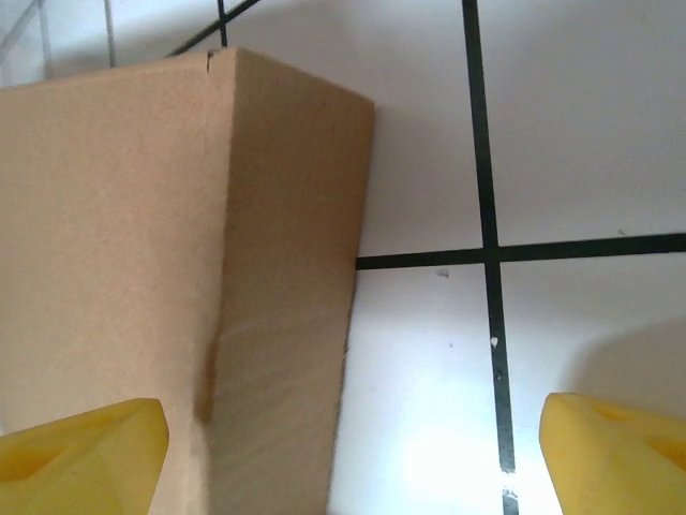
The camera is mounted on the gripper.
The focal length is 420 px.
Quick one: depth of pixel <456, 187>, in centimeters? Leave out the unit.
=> 11.2
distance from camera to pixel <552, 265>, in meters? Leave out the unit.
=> 0.098
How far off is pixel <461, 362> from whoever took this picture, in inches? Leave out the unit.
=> 4.5
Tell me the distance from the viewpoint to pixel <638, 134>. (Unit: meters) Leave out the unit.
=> 0.086
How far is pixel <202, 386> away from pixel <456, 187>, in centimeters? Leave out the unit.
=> 8.1
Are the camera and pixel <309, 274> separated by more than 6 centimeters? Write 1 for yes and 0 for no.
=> 1
